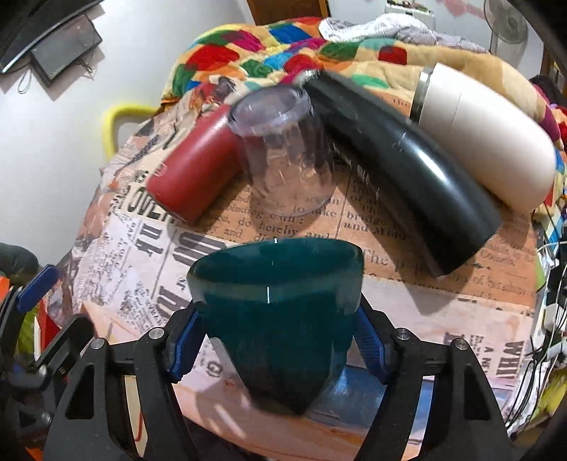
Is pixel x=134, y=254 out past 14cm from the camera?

yes

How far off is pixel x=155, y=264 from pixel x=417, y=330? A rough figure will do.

around 23cm

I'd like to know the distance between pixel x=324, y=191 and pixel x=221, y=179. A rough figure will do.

around 9cm

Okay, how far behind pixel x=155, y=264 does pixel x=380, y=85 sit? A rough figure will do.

around 16cm

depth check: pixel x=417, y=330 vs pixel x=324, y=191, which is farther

pixel x=324, y=191

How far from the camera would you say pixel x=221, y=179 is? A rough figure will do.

around 18cm

